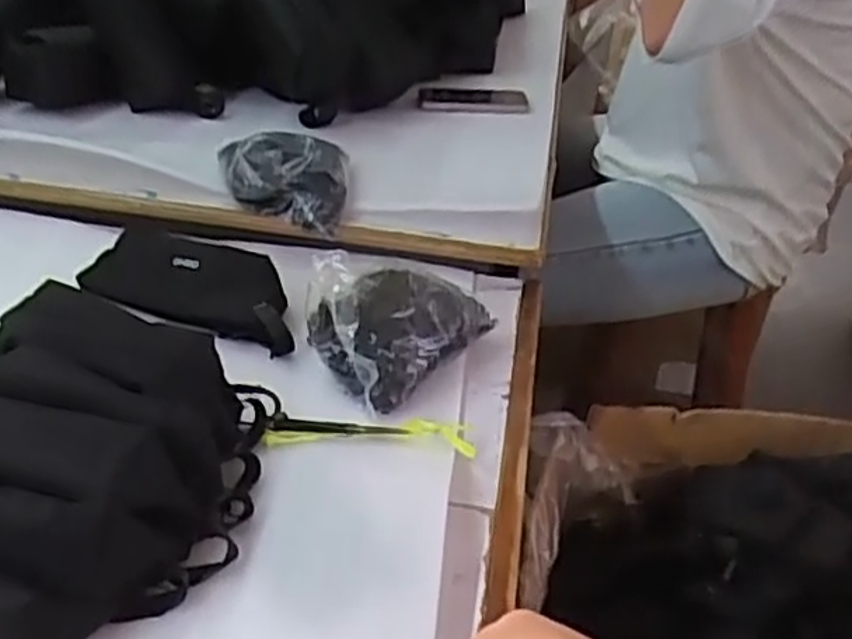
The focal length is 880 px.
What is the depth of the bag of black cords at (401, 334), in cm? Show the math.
Endpoints: (316, 256), (421, 382)
Real span ≈ 13.4 cm
Apparent span = sqrt((421 - 316)^2 + (382 - 256)^2) = 164 px
Depth = focal length * real span / apparent span = 880 * 13.4 / 164 = 71.9 cm
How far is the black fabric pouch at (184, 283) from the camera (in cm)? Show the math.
Endpoints: (76, 276), (294, 350)
Real span ≈ 20.3 cm
Apparent span = sqrt((294 - 76)^2 + (350 - 276)^2) = 230 px
Depth = focal length * real span / apparent span = 880 * 20.3 / 230 = 77.7 cm
